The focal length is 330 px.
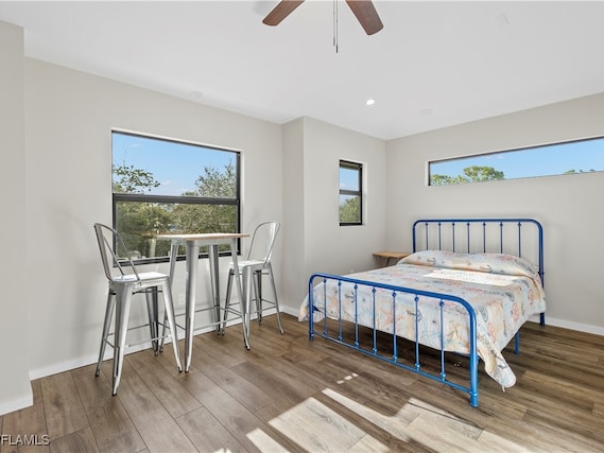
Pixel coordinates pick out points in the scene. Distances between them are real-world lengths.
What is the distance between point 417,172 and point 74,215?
401cm

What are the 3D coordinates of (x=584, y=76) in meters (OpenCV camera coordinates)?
(2.49, -1.32, 2.82)

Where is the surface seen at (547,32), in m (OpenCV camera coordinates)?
(1.67, -1.32, 2.18)

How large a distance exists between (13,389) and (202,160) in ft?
7.83

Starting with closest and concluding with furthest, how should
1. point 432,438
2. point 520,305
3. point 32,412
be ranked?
point 432,438, point 32,412, point 520,305

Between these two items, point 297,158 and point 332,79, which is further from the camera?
point 297,158

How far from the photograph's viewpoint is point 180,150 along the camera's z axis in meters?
3.46

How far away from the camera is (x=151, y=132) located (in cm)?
318

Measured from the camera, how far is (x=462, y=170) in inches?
166

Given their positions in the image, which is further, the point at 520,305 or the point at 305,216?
the point at 305,216

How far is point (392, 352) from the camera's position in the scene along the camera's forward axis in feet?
9.47

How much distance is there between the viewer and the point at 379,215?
4.91 meters

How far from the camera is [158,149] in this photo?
10.8 ft

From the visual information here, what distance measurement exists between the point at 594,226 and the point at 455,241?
140 centimetres

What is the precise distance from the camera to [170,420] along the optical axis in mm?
2014

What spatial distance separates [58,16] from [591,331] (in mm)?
5137

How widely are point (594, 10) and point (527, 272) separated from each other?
224cm

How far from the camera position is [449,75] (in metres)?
2.84

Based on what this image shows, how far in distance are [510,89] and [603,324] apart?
98.0 inches

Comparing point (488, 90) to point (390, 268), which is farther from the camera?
point (390, 268)

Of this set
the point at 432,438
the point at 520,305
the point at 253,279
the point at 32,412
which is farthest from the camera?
the point at 253,279

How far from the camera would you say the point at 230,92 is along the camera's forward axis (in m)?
3.27

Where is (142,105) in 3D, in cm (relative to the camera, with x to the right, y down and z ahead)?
(-146, -112, 313)
